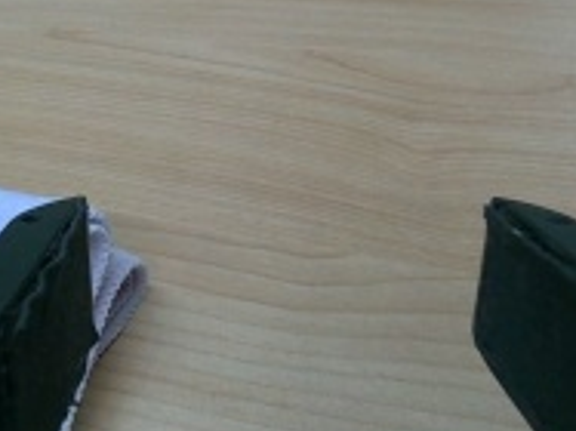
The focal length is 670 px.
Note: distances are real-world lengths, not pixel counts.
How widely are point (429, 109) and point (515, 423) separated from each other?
115 millimetres

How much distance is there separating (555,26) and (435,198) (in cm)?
10.5

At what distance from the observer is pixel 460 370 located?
17.6cm

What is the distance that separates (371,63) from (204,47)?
0.068 meters

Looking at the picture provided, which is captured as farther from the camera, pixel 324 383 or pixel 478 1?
pixel 478 1

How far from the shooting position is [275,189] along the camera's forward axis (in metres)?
0.219

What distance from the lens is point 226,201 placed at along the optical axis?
0.710 feet

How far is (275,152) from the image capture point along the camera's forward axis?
0.230m

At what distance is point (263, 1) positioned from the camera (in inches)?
11.46

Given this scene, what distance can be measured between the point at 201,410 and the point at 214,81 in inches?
5.27

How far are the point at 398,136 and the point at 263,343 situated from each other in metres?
0.090

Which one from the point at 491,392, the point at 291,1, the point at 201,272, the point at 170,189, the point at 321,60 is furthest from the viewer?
the point at 291,1

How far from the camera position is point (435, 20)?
275 millimetres

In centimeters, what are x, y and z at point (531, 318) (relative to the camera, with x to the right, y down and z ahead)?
(3.0, 1.3, 8.7)

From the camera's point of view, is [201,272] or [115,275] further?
[201,272]

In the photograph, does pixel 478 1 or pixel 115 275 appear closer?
pixel 115 275

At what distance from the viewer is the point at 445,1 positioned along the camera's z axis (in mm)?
283

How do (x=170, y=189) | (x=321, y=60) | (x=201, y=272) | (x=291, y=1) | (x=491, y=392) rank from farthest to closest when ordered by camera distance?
(x=291, y=1) → (x=321, y=60) → (x=170, y=189) → (x=201, y=272) → (x=491, y=392)

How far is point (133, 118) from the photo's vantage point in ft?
0.805

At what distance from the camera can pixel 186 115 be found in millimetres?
245

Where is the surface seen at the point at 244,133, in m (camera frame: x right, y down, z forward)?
(-0.016, -0.029, 0.237)

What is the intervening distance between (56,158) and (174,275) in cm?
7.1

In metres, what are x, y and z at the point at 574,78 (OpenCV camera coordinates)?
(0.101, -0.049, 0.247)
